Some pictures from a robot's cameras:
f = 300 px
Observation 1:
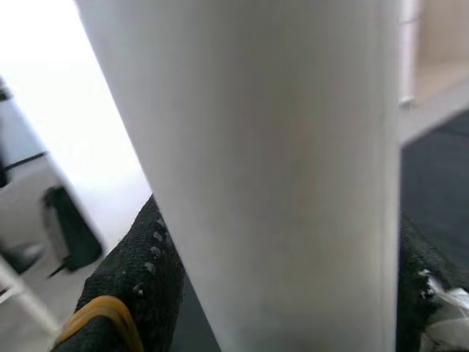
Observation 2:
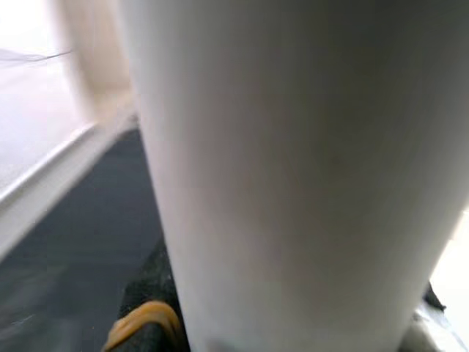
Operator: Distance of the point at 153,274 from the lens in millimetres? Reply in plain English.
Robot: About 67mm.
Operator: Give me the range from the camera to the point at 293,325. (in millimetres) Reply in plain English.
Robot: Roughly 58mm.
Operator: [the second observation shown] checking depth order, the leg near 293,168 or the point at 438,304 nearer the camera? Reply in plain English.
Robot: The leg near 293,168 is nearer the lens.
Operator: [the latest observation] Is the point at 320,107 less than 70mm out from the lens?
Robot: yes
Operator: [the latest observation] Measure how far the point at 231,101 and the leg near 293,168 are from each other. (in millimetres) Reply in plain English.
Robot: That's roughly 13mm.
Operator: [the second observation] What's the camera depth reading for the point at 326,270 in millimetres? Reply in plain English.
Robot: About 50mm.
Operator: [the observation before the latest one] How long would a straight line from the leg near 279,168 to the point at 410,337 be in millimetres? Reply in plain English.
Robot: Just about 47mm.
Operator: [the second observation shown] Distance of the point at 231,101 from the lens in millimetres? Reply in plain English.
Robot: The camera is 40mm from the point at 231,101.
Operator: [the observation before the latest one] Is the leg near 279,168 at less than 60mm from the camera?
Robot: yes
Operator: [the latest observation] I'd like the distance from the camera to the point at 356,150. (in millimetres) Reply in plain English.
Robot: The depth is 40mm.
